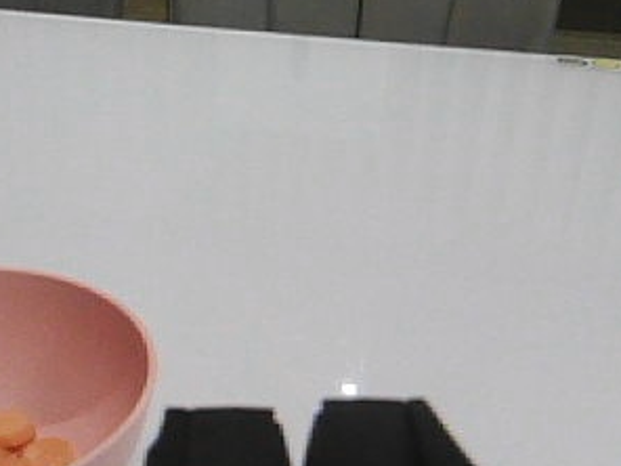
Find the distance between the point at (x=208, y=236) and the camera. (in metres) Format: JSON
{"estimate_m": 0.569}
How much distance lies between the point at (x=424, y=101) and the point at (x=66, y=261), point to point, in metres? Format: JSON
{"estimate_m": 0.367}
What distance is the point at (x=34, y=210) from the camera at, in metres? Format: JSON
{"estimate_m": 0.574}
Find the distance between the point at (x=1, y=404) and the point at (x=401, y=406). (in metres) Format: JSON
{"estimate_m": 0.315}
